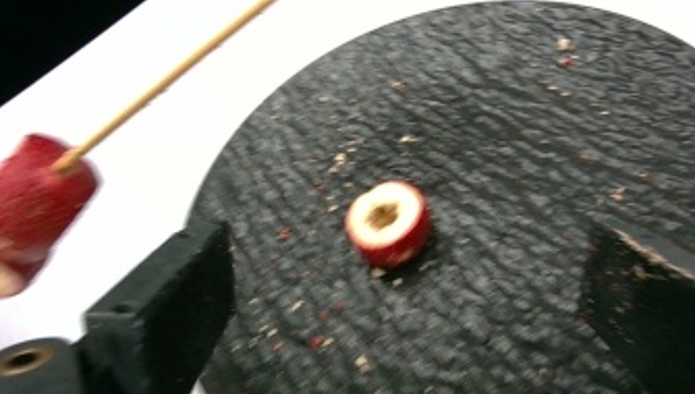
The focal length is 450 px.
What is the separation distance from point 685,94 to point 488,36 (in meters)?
0.085

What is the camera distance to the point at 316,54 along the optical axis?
0.930 ft

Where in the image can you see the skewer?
(191,61)

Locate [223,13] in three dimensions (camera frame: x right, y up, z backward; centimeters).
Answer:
(-10.0, 14.8, -37.2)

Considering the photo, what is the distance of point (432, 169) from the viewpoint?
0.182 meters

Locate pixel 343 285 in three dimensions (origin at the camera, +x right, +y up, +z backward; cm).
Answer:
(-0.1, -3.2, -16.6)

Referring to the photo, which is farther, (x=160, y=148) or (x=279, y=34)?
(x=279, y=34)

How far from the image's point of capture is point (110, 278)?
232mm

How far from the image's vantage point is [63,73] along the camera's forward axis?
1.400 ft

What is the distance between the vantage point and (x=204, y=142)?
0.272 m

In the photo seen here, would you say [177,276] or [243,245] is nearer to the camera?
[177,276]

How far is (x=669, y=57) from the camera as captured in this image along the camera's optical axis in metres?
0.154

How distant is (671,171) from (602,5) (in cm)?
11.9

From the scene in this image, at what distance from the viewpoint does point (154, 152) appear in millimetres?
286

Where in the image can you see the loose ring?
(386, 224)

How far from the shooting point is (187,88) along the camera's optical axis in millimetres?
320

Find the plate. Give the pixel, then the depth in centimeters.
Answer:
(575, 133), 16.1 centimeters

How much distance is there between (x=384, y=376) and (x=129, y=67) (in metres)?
0.345

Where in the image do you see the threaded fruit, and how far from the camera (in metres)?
(13, 214), 0.132 metres

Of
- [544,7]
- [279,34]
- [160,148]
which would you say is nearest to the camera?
[544,7]

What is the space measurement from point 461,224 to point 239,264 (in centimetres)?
8.9
